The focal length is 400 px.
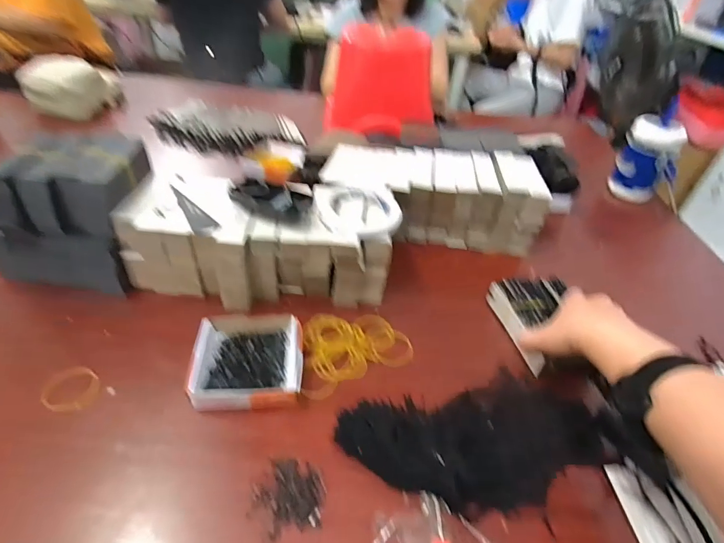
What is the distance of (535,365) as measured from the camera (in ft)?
1.590

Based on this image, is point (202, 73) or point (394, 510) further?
point (202, 73)

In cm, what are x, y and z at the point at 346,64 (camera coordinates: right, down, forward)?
(-3.3, -45.5, 88.9)

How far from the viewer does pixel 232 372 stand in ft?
1.463

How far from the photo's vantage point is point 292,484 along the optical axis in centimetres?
36.9

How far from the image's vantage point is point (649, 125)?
79.7 cm

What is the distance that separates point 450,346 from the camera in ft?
1.668

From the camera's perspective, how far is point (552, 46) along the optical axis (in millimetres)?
1865

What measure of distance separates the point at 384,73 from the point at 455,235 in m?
0.422

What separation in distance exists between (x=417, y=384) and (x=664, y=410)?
0.758ft

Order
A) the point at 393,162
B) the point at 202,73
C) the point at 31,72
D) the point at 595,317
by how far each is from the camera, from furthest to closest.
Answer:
the point at 202,73 > the point at 31,72 > the point at 393,162 > the point at 595,317

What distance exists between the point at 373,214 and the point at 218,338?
0.252m

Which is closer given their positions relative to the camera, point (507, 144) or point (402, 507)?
point (402, 507)

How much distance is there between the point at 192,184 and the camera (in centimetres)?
55.0

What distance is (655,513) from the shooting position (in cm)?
36.0

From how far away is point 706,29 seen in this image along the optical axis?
2.063 m

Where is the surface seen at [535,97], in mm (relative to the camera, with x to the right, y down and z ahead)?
(899, -904, 2099)

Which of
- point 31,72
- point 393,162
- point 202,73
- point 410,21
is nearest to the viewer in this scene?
point 393,162

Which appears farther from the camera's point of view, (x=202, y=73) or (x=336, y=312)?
(x=202, y=73)

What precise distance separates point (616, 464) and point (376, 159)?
0.508 m

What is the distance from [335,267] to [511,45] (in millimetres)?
2132

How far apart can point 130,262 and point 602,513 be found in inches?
23.16

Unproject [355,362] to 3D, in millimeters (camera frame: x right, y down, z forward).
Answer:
(-8, 108, 479)
